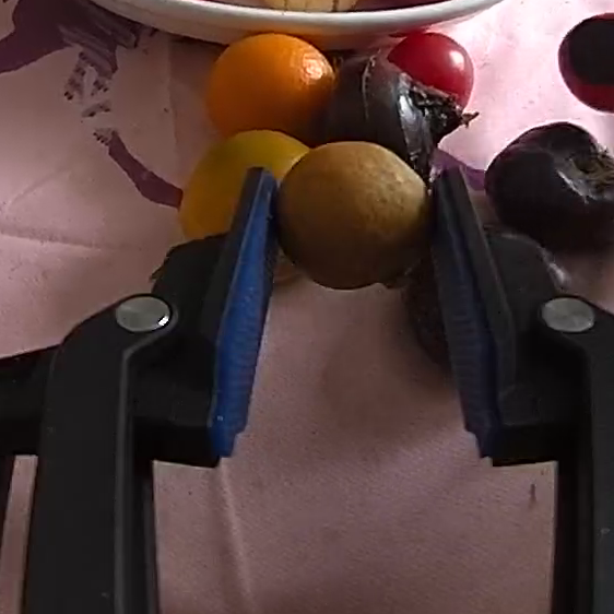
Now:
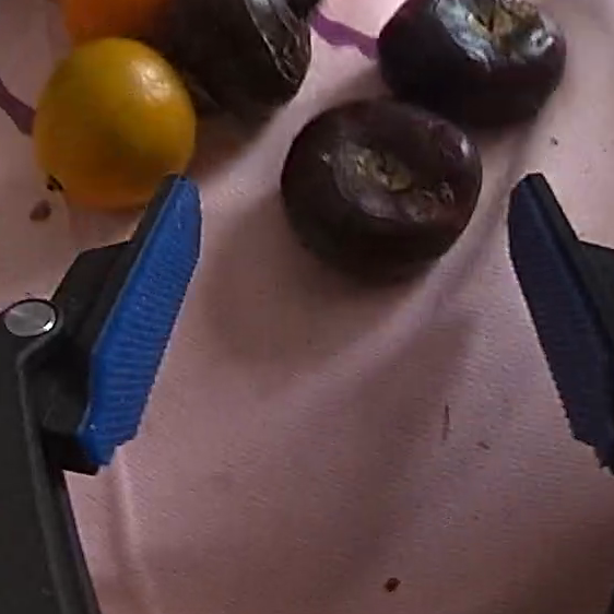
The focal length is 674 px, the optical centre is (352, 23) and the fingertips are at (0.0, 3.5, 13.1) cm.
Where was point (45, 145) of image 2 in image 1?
[191, 223]
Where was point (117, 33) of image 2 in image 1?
[274, 127]
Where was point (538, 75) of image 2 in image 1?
out of view
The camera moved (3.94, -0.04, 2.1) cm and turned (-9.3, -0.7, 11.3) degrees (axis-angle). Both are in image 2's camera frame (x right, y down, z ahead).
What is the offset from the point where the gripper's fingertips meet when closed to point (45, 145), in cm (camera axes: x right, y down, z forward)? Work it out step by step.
In image 1: (191, 223)
Lens distortion: too large to triangulate
Estimated depth ≈ 13.1 cm
Right of the camera ≈ -6.5 cm
Down from the camera ≈ 2.6 cm
From the fingertips = (right, down, depth) - fingertips = (-6.5, 2.6, 13.1) - (0.0, 3.5, 13.1) = (-6.5, -0.9, 0.0) cm
Between the fingers? no
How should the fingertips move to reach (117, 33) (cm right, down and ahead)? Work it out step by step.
In image 1: (274, 127)
Lens distortion: small
With the camera's turn undone = (274, 127) rotated by (9.3, 0.7, -11.3) degrees = (294, 30)
Disparity in x = 294 - 117 = 177 px
Pixels from centre = 294 - 352 = -58 px
Depth = (focal length × move right - pixels from centre × move ahead) / disparity = (674 × 3.94 - (-58) × 2.1) / 177 = (2655.56 - (-121.8)) / 177 = 2777.36 / 177 = 15.7 cm
Right of the camera ≈ -5.7 cm
Down from the camera ≈ 0.2 cm
From the fingertips = (right, down, depth) - fingertips = (-5.7, 0.2, 15.7) - (0.0, 3.5, 13.1) = (-5.7, -3.3, 2.6) cm
Between the fingers? no
